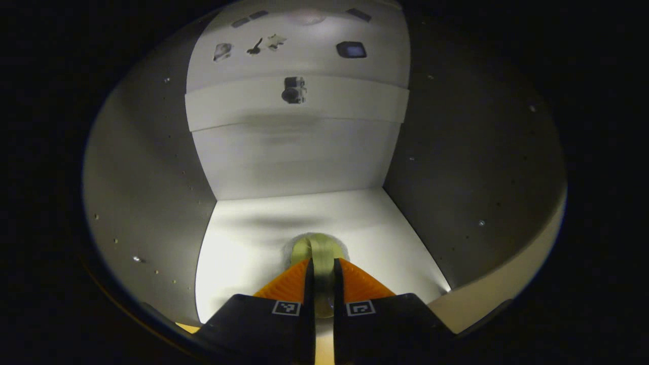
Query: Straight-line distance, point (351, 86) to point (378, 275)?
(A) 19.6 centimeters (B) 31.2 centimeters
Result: B
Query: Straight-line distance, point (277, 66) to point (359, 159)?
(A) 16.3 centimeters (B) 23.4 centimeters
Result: B
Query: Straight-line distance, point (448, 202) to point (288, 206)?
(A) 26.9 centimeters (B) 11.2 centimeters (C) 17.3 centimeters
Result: A
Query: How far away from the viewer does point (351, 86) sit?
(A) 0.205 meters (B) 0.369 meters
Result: A
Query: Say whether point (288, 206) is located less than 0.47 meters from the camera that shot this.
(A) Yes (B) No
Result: A
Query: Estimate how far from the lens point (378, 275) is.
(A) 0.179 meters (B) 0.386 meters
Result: A
